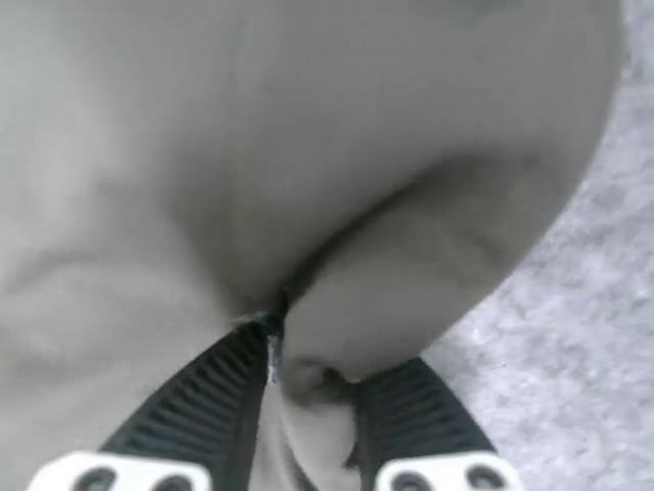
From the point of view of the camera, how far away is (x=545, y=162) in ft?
0.314

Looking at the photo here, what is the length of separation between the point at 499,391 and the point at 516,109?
0.077m

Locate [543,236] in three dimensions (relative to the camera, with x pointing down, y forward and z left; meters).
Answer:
(-0.002, 0.106, -0.047)

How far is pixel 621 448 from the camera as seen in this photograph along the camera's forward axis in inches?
5.29

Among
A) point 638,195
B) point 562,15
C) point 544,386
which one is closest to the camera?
point 562,15

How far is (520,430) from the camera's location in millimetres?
133

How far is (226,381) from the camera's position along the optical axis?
0.324 ft

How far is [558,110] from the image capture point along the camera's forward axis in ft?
0.298

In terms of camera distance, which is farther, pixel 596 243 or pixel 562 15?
pixel 596 243

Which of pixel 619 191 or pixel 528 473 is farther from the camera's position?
pixel 528 473

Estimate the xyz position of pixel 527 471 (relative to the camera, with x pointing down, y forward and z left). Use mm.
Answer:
(68, 140, -57)

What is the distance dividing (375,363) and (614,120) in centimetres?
7.5

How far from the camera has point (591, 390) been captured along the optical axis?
12.6cm

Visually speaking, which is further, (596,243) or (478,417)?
(478,417)

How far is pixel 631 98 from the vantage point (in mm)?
95

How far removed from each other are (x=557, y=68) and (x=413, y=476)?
78 mm

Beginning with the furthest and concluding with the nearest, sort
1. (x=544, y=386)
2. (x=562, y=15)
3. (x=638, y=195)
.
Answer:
1. (x=544, y=386)
2. (x=638, y=195)
3. (x=562, y=15)

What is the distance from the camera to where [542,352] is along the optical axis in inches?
4.81

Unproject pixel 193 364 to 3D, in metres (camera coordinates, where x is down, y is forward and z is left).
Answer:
(0.026, 0.101, 0.031)

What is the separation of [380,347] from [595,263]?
0.182 feet

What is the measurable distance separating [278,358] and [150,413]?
0.039 meters

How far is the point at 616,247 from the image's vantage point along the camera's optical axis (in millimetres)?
109
